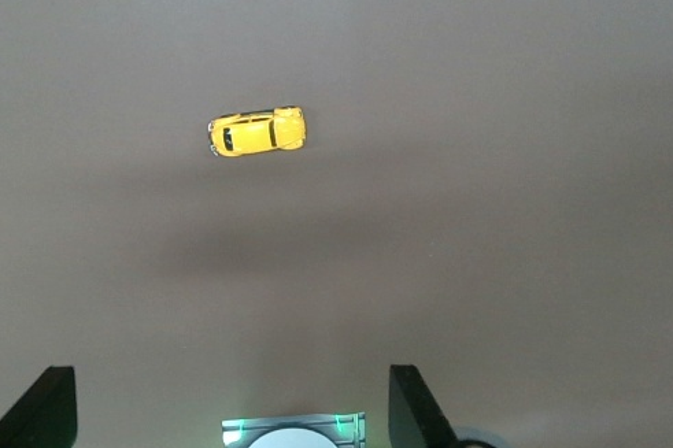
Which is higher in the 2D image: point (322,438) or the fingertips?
the fingertips
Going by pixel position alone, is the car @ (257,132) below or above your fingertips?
above
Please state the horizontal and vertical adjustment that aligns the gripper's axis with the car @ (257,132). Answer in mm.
left 2 millimetres, up 70 millimetres
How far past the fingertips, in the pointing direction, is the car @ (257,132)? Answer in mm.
approx. 426 millimetres
